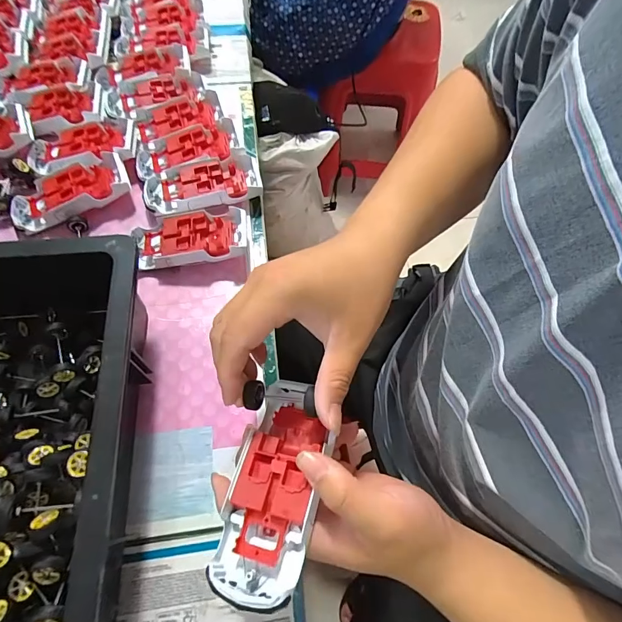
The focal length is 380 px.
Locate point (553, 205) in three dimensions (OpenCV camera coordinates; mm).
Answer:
(128, -56, 202)

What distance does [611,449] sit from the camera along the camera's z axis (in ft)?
0.63

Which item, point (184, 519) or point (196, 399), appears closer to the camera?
point (184, 519)

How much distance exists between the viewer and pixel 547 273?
211mm

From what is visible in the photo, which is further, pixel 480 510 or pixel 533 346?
pixel 480 510

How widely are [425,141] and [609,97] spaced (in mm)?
157

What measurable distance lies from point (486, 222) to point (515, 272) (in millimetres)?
38

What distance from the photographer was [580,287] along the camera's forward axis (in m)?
0.19

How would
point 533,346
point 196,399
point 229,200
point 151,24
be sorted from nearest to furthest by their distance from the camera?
point 533,346 → point 196,399 → point 229,200 → point 151,24

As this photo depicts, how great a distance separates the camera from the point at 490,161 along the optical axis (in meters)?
0.32

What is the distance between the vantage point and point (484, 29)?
1.90 m

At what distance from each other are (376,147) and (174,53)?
1.11 meters

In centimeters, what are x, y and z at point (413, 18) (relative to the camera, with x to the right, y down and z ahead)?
(29.2, -83.2, 108.8)

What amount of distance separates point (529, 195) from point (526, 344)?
0.09 m

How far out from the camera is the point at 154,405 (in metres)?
0.35

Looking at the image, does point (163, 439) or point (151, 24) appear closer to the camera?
point (163, 439)

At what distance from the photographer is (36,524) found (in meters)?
0.24

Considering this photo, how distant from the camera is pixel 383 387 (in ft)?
1.44

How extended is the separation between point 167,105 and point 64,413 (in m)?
0.37

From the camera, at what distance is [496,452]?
10.62 inches

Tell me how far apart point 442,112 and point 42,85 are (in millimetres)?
479

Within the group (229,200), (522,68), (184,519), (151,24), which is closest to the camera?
(522,68)

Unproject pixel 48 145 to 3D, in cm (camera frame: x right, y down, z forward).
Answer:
(-31.3, -19.8, 45.6)
